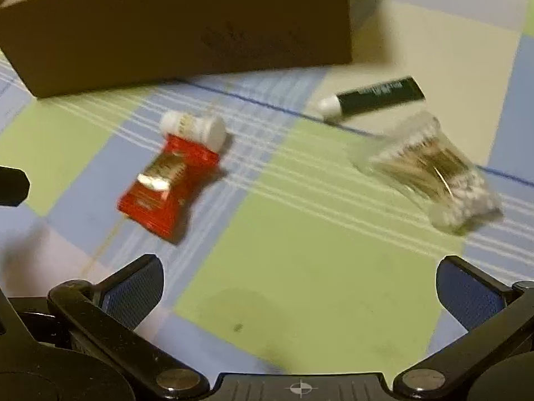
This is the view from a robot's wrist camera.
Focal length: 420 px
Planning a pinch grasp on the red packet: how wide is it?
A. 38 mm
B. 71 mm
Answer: A. 38 mm
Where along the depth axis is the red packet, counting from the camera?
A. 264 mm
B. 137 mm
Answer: A. 264 mm
